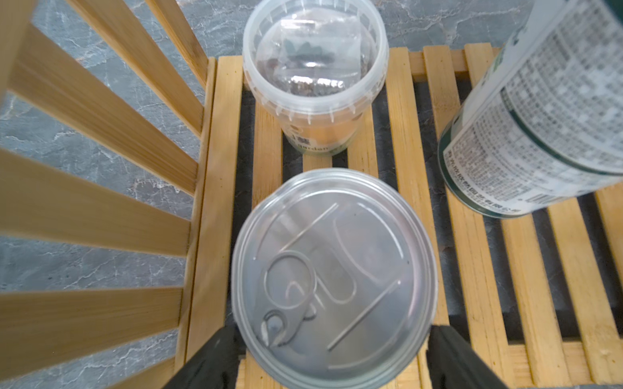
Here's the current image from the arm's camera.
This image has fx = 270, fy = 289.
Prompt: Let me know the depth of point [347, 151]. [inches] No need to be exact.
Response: About 7 inches from the camera.

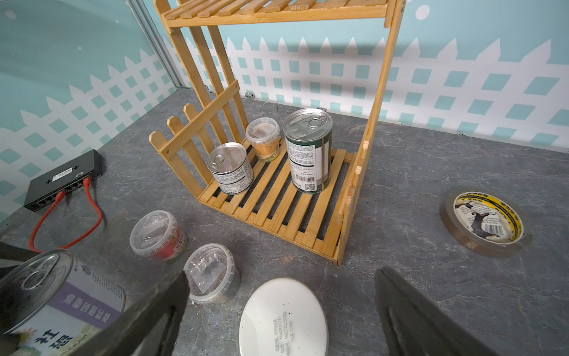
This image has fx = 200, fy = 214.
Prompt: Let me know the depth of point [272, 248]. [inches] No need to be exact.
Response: About 13 inches from the camera.

